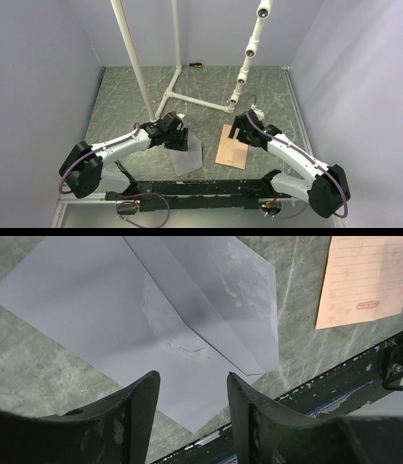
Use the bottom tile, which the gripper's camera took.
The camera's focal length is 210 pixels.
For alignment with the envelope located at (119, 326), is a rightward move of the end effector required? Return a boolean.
False
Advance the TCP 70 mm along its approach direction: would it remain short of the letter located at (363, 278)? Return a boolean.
True
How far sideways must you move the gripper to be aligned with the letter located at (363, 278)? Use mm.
Right by 187 mm.
